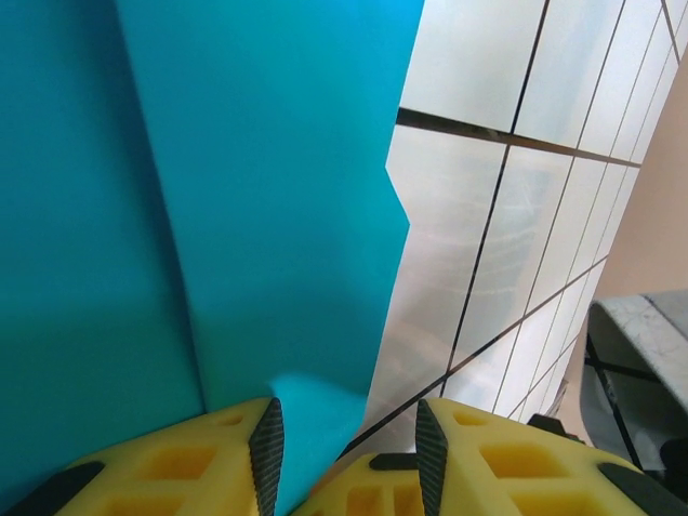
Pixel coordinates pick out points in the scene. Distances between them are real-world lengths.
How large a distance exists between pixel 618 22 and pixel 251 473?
0.26 meters

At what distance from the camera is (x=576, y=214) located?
279 millimetres

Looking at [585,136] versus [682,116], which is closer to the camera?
[585,136]

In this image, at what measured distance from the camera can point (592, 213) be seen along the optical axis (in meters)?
0.32

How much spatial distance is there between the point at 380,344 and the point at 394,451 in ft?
0.22

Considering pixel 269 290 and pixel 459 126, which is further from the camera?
pixel 459 126

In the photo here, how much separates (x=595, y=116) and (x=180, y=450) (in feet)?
0.86

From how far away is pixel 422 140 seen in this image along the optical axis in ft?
0.36

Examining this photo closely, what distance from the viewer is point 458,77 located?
114 millimetres

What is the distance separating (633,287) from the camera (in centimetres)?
53.4

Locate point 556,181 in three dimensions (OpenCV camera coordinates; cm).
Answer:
(10.9, -3.9, 21.9)

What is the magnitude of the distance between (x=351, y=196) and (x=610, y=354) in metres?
0.07

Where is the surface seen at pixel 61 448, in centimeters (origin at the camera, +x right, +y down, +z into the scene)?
(-4.2, 2.8, 6.2)

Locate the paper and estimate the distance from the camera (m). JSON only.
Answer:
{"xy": [247, 195], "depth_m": 0.072}

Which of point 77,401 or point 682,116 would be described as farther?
point 682,116

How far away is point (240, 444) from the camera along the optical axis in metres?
0.07

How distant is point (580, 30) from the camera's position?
17.4cm

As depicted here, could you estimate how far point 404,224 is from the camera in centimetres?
11.2
